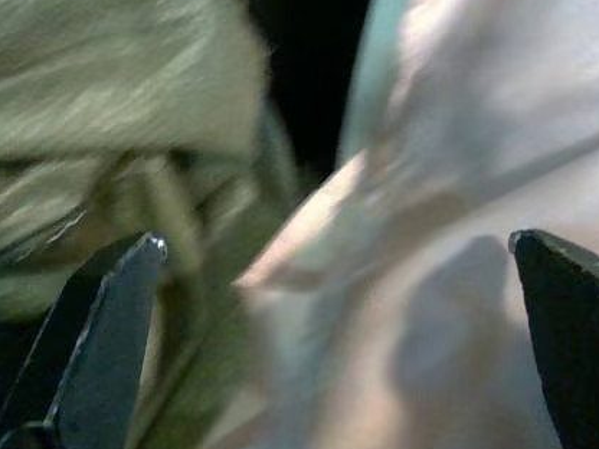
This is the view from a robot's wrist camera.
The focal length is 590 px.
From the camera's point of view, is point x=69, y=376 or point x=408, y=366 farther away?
point x=408, y=366
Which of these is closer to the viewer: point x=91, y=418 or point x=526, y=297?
point x=91, y=418
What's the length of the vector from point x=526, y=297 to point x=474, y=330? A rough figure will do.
20 mm
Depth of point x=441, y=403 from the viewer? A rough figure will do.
123 mm
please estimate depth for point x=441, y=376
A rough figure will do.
126 mm
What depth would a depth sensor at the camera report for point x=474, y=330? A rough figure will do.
126 mm
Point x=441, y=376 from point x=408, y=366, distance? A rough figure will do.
8 mm
